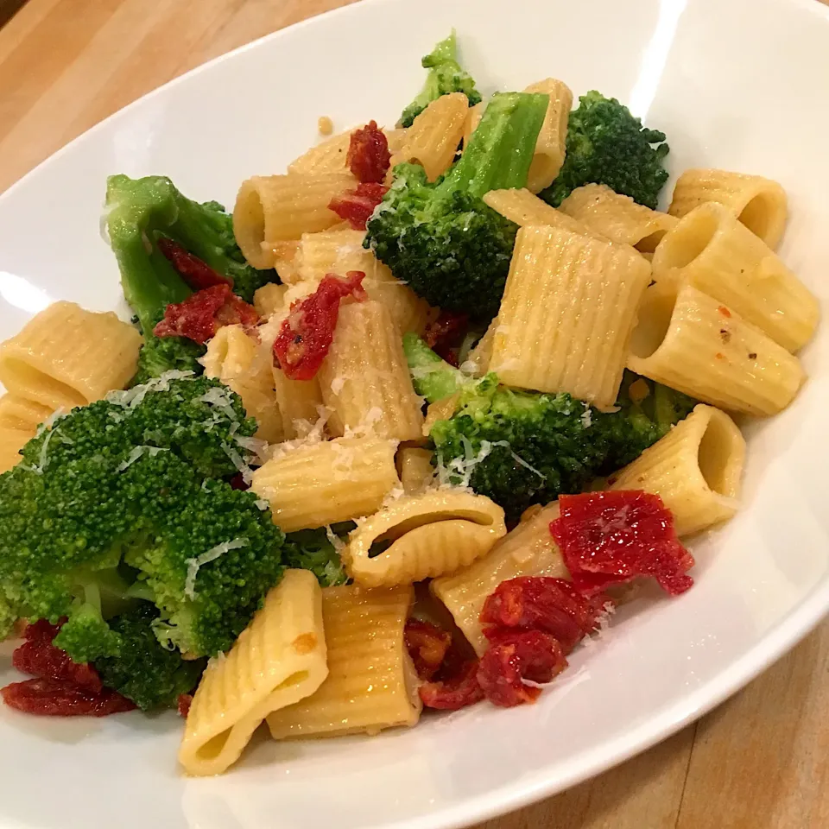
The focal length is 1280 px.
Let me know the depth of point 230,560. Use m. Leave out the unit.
0.263
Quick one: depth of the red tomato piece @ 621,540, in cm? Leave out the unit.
25.9
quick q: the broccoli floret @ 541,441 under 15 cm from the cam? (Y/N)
N
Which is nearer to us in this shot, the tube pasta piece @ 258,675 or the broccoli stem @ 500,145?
tube pasta piece
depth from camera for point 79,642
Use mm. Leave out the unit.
258
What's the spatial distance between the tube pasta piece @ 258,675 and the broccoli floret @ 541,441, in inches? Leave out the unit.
3.1
